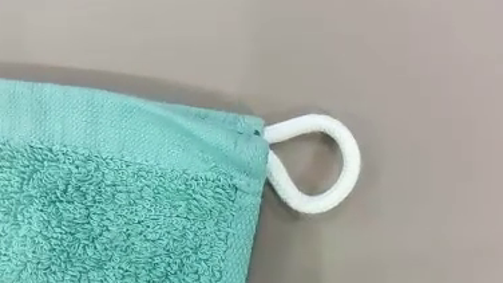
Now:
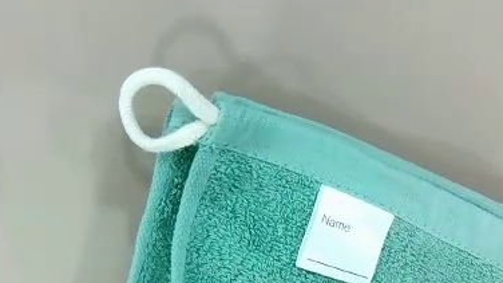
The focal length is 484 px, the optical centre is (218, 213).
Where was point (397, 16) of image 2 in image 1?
out of view
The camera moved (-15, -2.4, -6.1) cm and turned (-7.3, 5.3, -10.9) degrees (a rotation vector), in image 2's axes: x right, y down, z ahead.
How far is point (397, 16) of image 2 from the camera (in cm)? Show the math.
In image 1: out of view, so can't triangulate
Depth ≈ 16.5 cm
